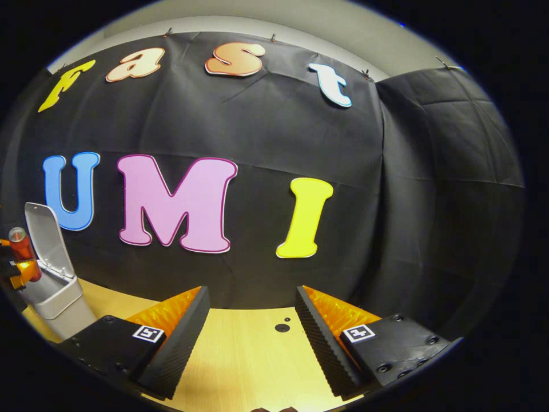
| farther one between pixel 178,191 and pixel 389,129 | pixel 389,129 |
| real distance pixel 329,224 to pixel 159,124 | 0.77 meters |
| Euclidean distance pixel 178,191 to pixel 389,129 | 1.09 meters |
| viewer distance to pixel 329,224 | 0.73 meters |
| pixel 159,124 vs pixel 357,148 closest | pixel 159,124 |
